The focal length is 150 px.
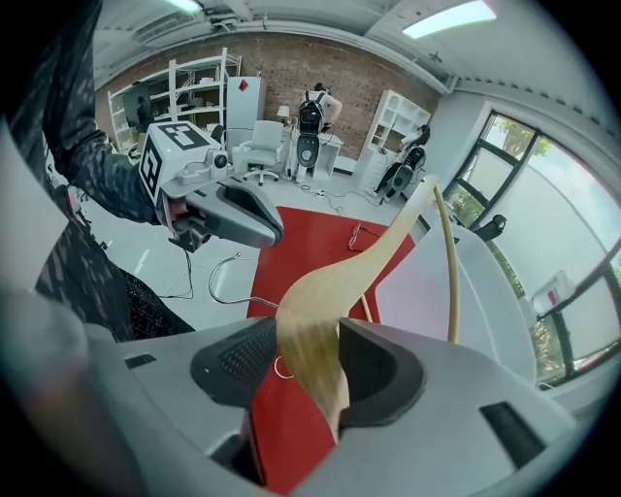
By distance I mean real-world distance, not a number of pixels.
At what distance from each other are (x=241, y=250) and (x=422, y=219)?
10.625 feet

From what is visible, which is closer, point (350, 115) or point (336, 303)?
point (336, 303)

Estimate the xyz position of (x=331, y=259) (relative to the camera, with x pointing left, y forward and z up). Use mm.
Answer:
(-65, 417, -39)

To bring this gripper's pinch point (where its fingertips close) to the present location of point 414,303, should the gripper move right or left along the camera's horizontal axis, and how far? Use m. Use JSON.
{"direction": "right", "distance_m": 0.203}

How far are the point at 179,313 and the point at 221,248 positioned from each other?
689mm

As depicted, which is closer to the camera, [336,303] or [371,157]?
[336,303]

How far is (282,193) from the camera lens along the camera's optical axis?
2101 mm

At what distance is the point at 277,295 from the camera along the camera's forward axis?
1.045ft

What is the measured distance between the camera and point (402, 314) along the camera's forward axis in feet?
0.827

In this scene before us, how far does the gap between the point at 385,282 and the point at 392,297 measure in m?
0.046

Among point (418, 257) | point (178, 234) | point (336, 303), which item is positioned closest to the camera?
point (336, 303)

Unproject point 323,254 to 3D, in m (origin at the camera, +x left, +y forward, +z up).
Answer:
(-0.043, 0.423, -0.025)

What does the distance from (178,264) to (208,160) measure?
1463 millimetres

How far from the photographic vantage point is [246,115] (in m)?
1.803

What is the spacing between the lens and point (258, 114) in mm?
1898

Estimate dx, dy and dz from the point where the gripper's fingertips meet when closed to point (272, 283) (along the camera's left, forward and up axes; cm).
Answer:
(7.9, 22.8, -3.6)

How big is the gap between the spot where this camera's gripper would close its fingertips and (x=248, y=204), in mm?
142

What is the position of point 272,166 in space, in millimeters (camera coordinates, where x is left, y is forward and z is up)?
(658, 2418, 1439)

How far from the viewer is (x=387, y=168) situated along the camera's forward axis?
2.510m

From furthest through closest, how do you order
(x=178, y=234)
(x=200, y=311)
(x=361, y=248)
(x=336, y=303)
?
(x=200, y=311) > (x=361, y=248) > (x=178, y=234) > (x=336, y=303)

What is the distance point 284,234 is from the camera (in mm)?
445

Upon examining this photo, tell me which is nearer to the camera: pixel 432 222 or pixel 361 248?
pixel 361 248

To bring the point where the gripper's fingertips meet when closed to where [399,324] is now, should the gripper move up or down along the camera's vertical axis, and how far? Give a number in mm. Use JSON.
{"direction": "down", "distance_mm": 109}

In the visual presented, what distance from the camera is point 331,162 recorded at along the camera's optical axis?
2.578m

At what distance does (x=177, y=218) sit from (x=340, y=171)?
11.952ft

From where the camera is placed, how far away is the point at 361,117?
2.317m

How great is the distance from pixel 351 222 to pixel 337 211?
64.37 inches
